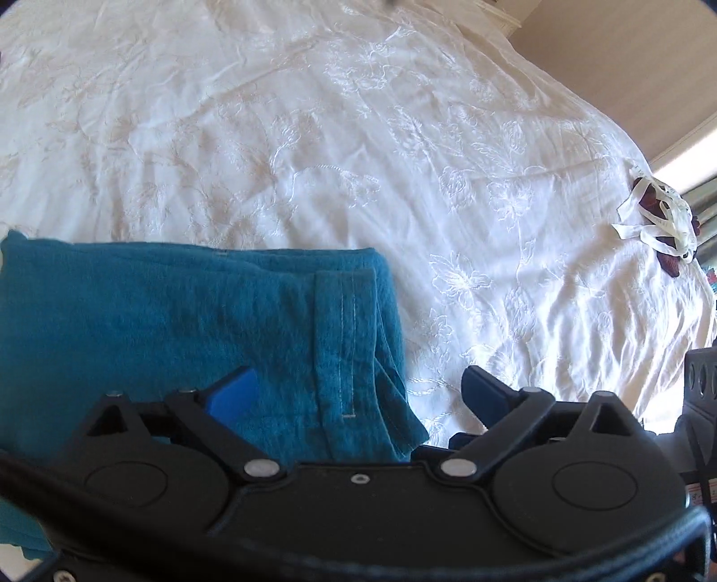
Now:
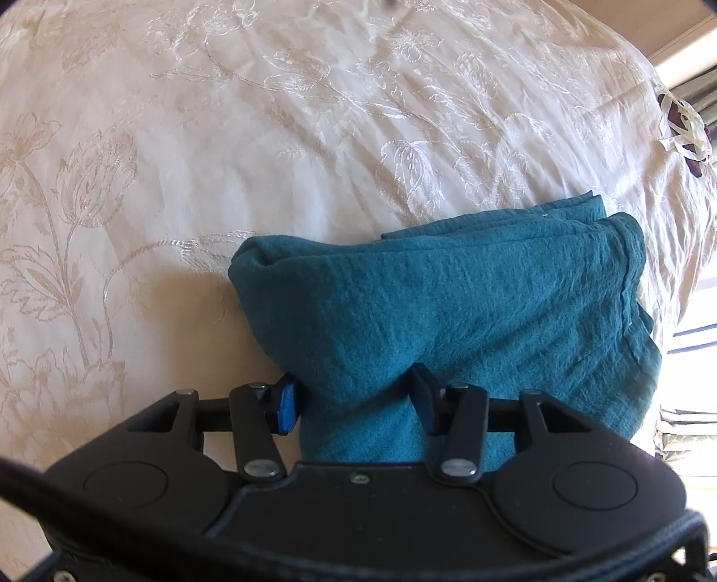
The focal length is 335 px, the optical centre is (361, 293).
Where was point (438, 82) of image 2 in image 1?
[239, 135]
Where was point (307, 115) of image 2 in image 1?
[98, 161]
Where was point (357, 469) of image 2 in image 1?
on the gripper
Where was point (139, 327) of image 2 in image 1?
out of view
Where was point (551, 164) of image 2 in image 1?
[346, 219]
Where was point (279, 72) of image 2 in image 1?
[107, 129]
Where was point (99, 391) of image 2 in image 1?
out of view
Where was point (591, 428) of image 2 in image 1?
on the gripper
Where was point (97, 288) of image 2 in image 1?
out of view
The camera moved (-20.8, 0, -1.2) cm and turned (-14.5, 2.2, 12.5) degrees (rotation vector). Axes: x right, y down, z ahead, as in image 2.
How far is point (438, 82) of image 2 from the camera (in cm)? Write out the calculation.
Same point in image 1: (239, 135)
Lens distortion: too large to triangulate
Estimated depth ≈ 21.6 cm
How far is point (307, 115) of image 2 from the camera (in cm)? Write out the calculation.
Same point in image 1: (98, 161)
Lens distortion: too large to triangulate
Estimated depth ≈ 16.9 cm
